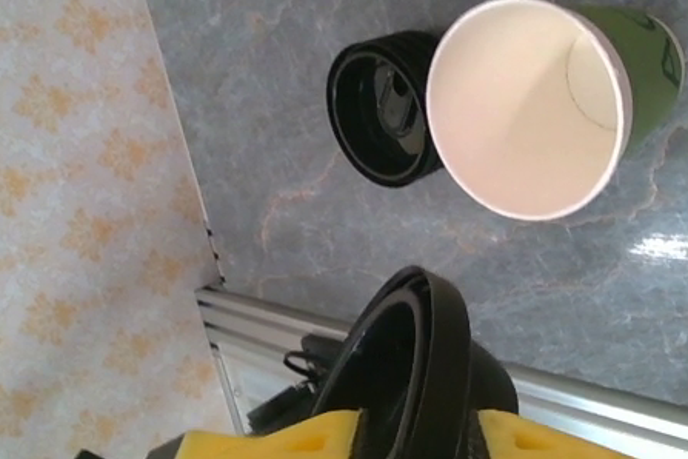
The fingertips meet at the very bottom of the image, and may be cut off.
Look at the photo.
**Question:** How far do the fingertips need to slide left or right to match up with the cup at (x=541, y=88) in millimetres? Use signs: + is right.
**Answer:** +63

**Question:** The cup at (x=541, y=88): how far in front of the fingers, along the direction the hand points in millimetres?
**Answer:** 242

